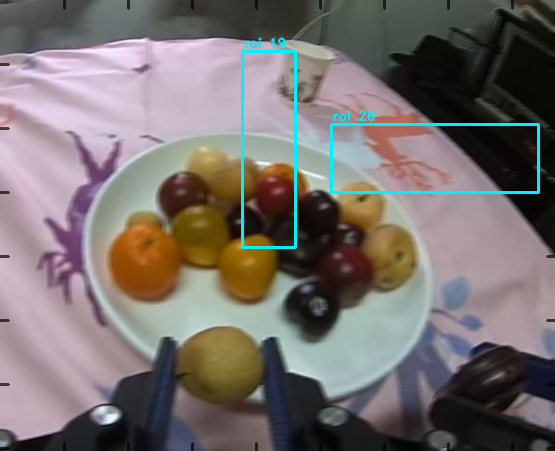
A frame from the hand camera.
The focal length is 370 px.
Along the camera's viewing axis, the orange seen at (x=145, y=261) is 20.4 centimetres out.
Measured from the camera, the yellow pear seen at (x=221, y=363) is 10.0 centimetres away.
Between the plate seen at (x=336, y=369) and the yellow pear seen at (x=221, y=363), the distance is 13.4 centimetres.
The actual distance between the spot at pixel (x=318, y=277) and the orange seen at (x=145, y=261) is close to 11.5 centimetres.
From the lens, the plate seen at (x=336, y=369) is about 21.3 centimetres away.
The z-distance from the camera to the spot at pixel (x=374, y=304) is 26.3 centimetres.
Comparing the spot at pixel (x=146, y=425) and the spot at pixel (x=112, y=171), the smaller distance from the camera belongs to the spot at pixel (x=146, y=425).
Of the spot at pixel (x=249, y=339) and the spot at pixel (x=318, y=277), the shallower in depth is the spot at pixel (x=249, y=339).
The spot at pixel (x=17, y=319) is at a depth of 18.7 centimetres.
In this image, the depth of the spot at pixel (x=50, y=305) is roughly 20.5 centimetres.
